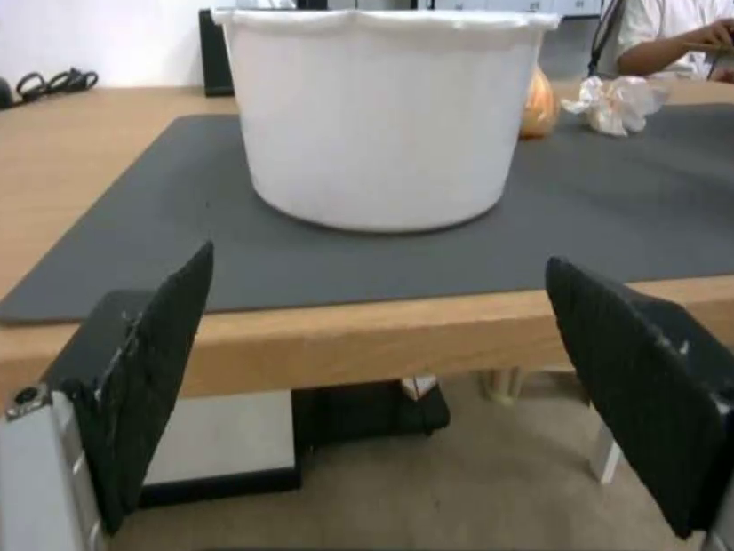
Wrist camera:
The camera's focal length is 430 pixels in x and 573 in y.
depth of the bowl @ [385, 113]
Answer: 236 millimetres.
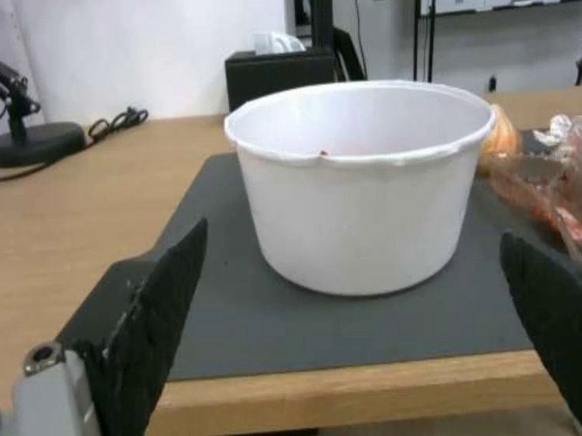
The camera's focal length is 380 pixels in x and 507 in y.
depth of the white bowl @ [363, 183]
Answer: 259 millimetres.
